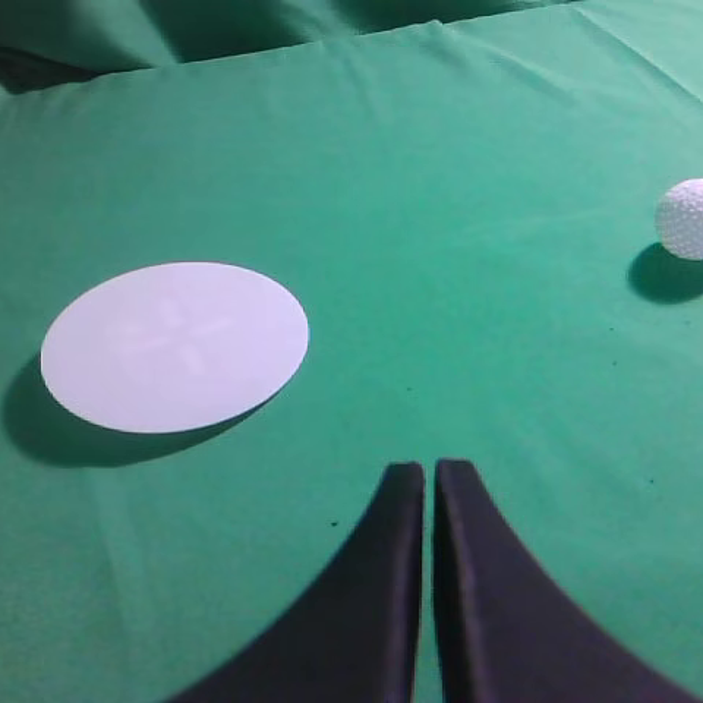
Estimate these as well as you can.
Lining the jaws up with the white ball at pixel (697, 213) requires a translation of 128 mm right and 0 mm up.
The green table cloth at pixel (450, 186) lies to the gripper's right.
To line up with the round white plate at pixel (173, 347), the gripper must shift left.
Measured along the approach axis, the fingertips are short of the green table cloth at pixel (450, 186) by 348 mm.
The round white plate at pixel (173, 347) lies ahead of the gripper tips, along the gripper axis, by 207 mm.
The fingertips would draw even with the white ball at pixel (697, 213) after a forward move of 239 mm.
